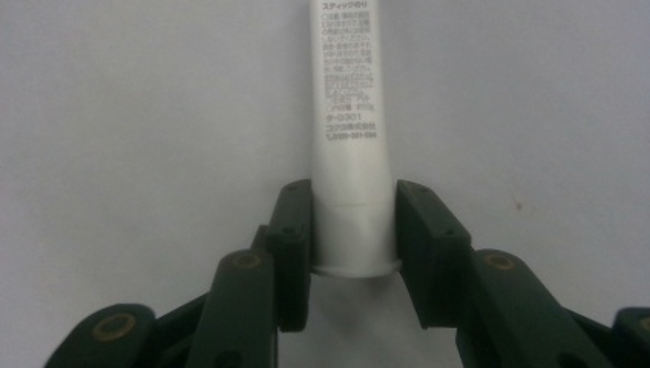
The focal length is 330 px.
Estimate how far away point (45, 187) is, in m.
0.112
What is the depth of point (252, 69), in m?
0.112
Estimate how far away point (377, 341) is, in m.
0.112
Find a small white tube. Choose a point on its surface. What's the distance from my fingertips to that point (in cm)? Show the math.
Where the fingertips would meet: pixel (350, 203), depth ≈ 11.2 cm
Small white tube: pixel (353, 184), depth ≈ 7.5 cm
Forward = object depth - fingertip depth = 7.5 - 11.2 = -3.7 cm
Right of the fingertips ≈ -0.2 cm
Down from the fingertips ≈ -0.6 cm
Distance = sqrt(forward^2 + right^2 + down^2) = sqrt((-3.7)^2 + (-0.2)^2 + (-0.6)^2) = 3.8 cm
